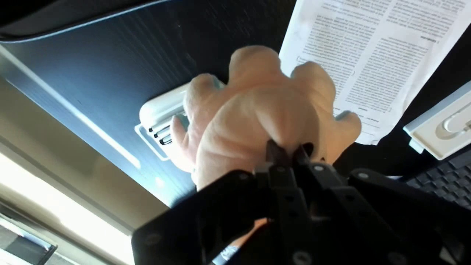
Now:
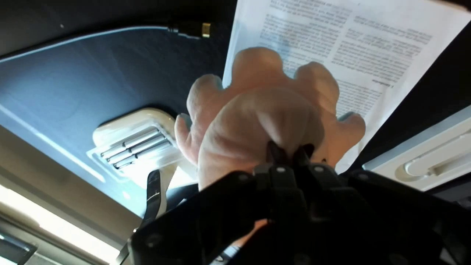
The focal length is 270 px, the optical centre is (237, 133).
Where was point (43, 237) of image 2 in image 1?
[63, 236]
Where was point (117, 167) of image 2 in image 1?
[163, 142]
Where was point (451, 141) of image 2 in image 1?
out of view
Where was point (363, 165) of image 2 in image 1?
[404, 127]
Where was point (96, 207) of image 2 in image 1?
[121, 201]
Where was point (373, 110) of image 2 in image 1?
[419, 67]
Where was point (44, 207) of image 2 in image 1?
[71, 199]
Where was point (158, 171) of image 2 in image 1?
hidden
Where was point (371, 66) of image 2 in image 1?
[421, 23]
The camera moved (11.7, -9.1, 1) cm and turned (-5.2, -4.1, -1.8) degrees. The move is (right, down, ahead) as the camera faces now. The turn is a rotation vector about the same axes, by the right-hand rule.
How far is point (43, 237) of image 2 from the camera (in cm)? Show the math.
Match in image 1: (63, 236)
Lens distortion: small
With the camera's turn undone = (63, 236) rotated by (5.2, 4.1, 1.8) degrees = (91, 200)
Disparity in x = 91 − 43 = 48 px
Pixels from centre = 91 − 237 = -146 px
Depth = (focal length × move right − pixels from centre × move ahead) ÷ disparity = (270 × 11.7 − (-146) × 1) ÷ 48 = (3159 − (-146)) ÷ 48 = 3305 ÷ 48 = 68.9 cm
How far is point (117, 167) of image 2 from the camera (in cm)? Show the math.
Match in image 1: (163, 142)
Lens distortion: small
With the camera's turn undone = (163, 142) rotated by (5.2, 4.1, 1.8) degrees = (183, 116)
Disparity in x = 183 − 117 = 66 px
Pixels from centre = 183 − 237 = -54 px
Depth = (focal length × move right − pixels from centre × move ahead) ÷ disparity = (270 × 11.7 − (-54) × 1) ÷ 66 = (3159 − (-54)) ÷ 66 = 3213 ÷ 66 = 48.7 cm
